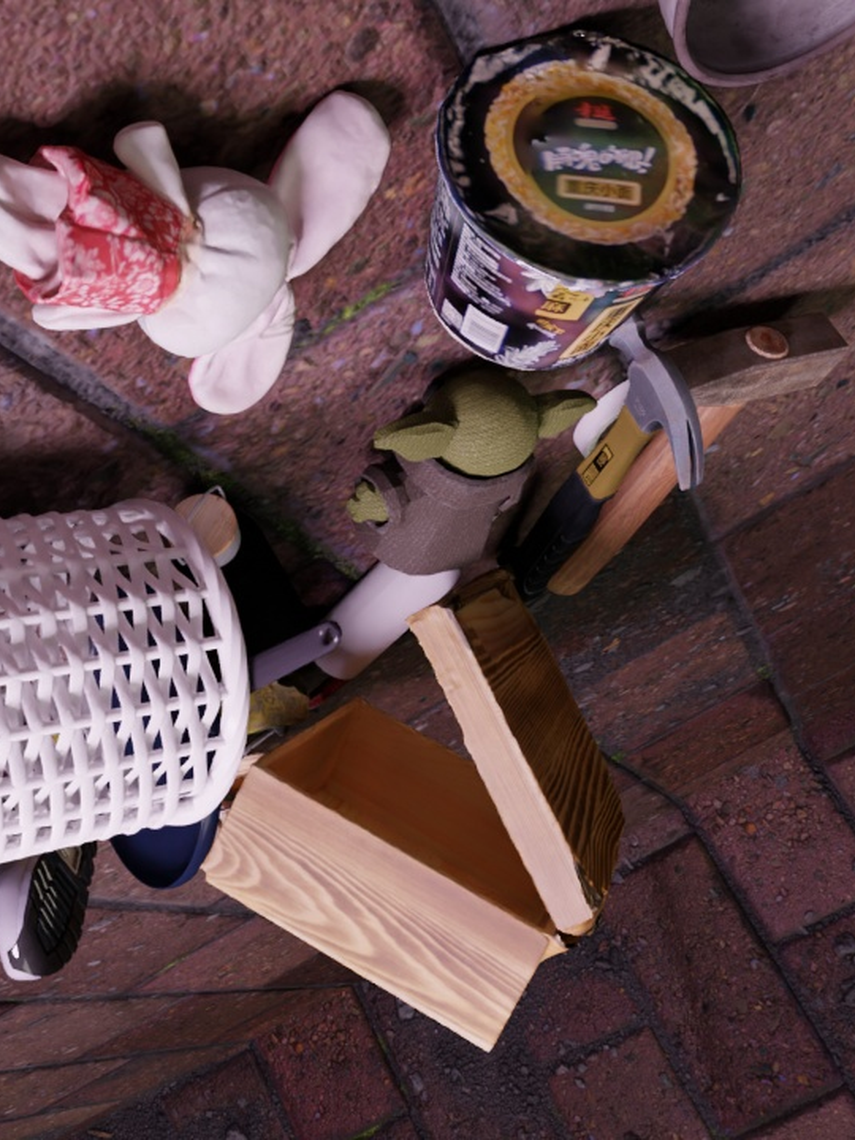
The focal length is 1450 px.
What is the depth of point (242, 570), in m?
0.92
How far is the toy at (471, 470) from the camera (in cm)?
93.0
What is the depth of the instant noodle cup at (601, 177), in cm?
69.1
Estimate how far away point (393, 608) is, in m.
1.07
